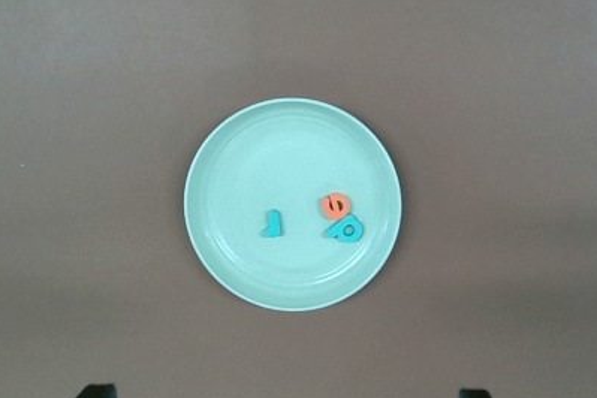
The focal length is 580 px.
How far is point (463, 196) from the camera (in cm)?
55.1
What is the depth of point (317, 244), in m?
0.557
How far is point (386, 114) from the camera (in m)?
0.540
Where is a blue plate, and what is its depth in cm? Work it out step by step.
Location: (283, 154)
Endpoints: (184, 204), (400, 204)
Span in the image = 400 − 184 = 216 px
Real span ≈ 19.8 cm
Distance from the camera = focal length × real span / span in the image = 580 × 19.8 / 216 = 53.2 cm
